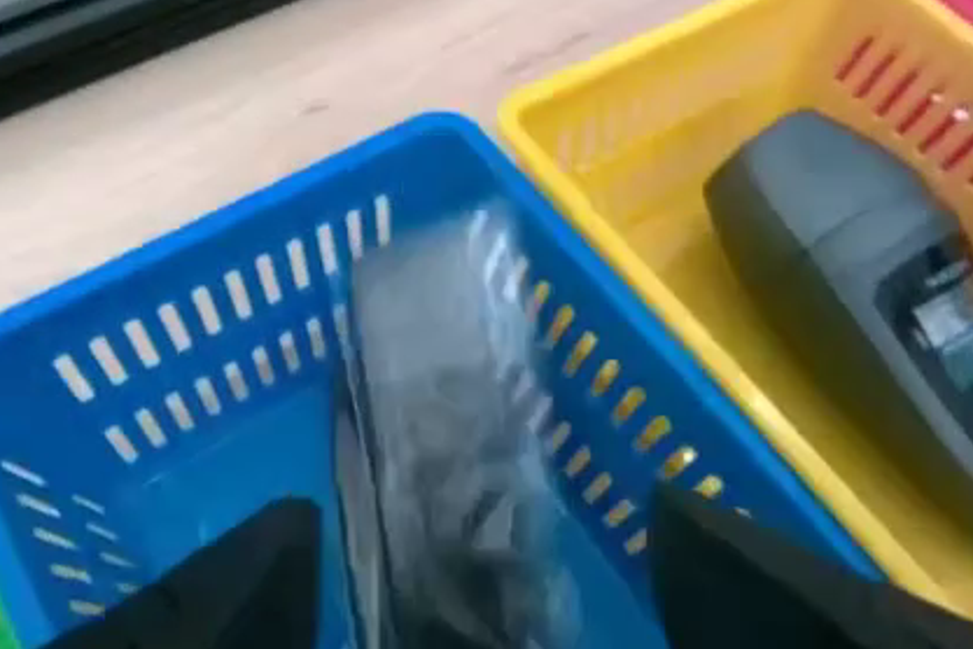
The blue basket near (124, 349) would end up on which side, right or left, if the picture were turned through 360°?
left

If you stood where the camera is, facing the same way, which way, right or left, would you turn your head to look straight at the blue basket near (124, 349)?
left

